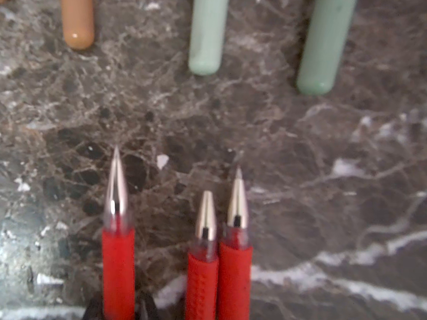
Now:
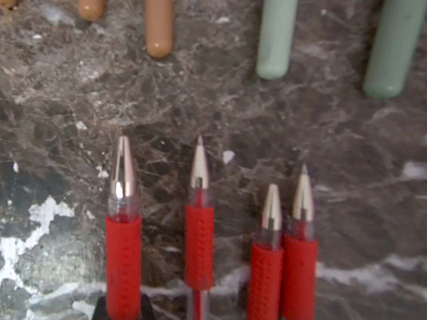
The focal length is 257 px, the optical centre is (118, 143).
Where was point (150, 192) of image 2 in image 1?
[78, 205]
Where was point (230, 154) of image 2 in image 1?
[164, 158]
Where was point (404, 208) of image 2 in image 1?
[333, 206]
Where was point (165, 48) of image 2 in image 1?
[86, 39]
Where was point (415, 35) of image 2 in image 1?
[345, 28]
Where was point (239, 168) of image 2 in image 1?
[174, 173]
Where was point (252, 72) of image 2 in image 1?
[185, 67]
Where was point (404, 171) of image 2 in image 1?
[334, 168]
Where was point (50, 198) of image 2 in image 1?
out of view
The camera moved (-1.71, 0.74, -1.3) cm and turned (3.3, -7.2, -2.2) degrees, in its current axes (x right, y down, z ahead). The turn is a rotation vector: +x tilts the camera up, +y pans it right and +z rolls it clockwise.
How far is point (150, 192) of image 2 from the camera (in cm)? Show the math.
Match in image 1: (78, 205)
Lens distortion: small, but non-square pixels can throw off triangulation
Estimated depth ≈ 10.9 cm
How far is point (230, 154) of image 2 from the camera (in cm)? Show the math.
Match in image 1: (164, 158)
Lens distortion: small
Corrected for the turn = (164, 158) rotated by (-3.3, 7.2, 2.2) degrees = (198, 176)
Shift in x = 198 - 230 = -32 px
Pixels from centre = 198 - 118 = 80 px
Depth = (focal length * move right - pixels from centre * move ahead) / shift = (257 * (-1.71) - 80 * (-1.3)) / (-32) = (-439.47 - (-104)) / (-32) = -335.47 / (-32) = 10.5 cm
